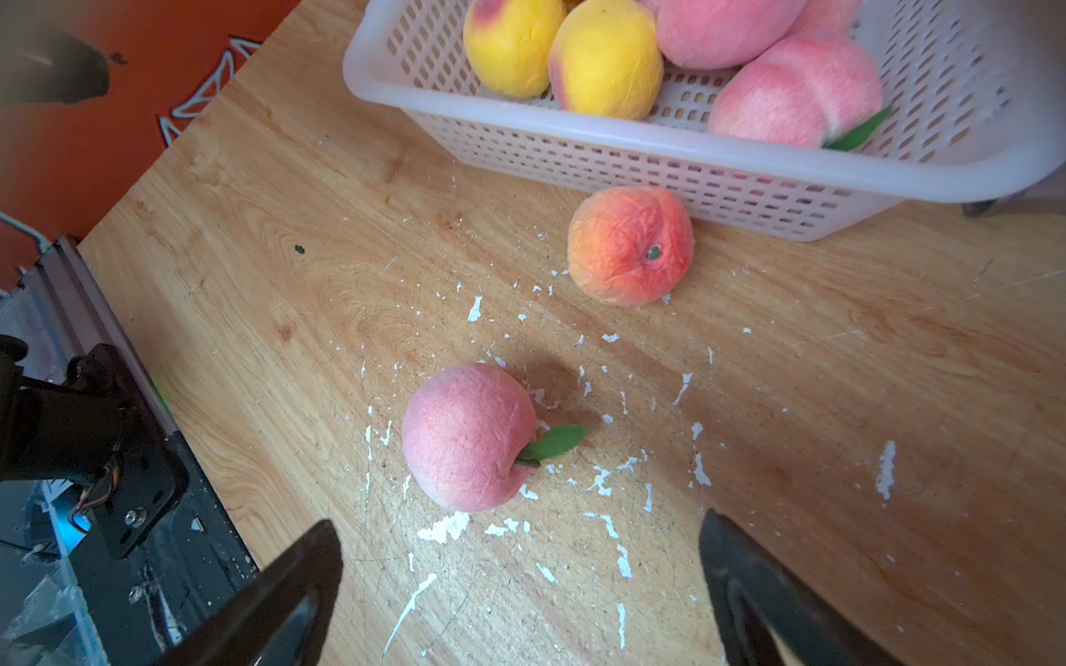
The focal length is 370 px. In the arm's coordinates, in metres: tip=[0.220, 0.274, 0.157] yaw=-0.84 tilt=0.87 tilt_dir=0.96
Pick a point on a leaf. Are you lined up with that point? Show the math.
Leaf: pixel (553, 443)
Where the gripper would land, going straight down: (583, 507)
Gap right in the picture ≈ -0.011 m
Gap up in the picture ≈ 0.031 m
Picture right, in the arm's axes = (cos(yaw), sin(yaw)) = (cos(-0.84), sin(-0.84)) = (0.667, -0.745)
Picture up, in the arm's axes = (-sin(yaw), cos(yaw)) = (0.745, 0.667)
Move = gap right × picture right + gap up × picture up = -0.011 × (0.667, -0.745) + 0.031 × (0.745, 0.667) = (0.016, 0.029) m
Goal = tip + move = (0.220, 0.274) + (0.016, 0.029) = (0.236, 0.303) m
Distance to move = √(0.016² + 0.029²) = 0.033 m
Lined up (within 0.02 m)? 0.033 ≥ 0.02, so no
